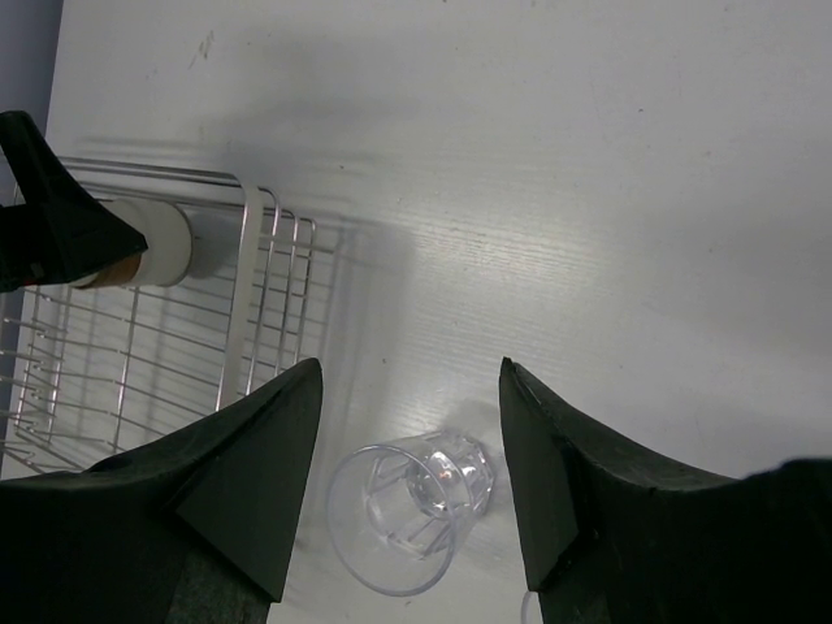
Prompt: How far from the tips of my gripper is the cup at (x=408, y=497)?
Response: about 24.8 cm

